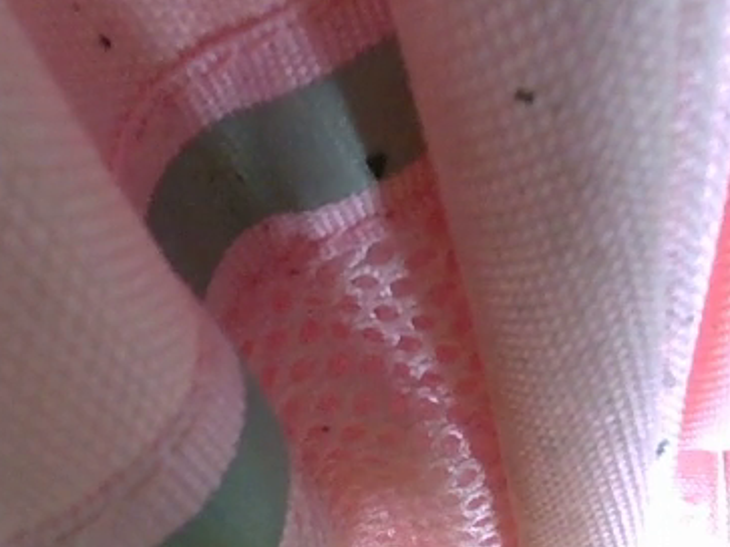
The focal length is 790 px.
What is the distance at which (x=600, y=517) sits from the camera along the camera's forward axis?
0.249 feet

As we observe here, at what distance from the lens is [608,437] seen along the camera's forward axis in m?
0.071

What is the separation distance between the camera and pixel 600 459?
2.86 inches

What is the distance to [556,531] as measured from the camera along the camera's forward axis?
0.078 m
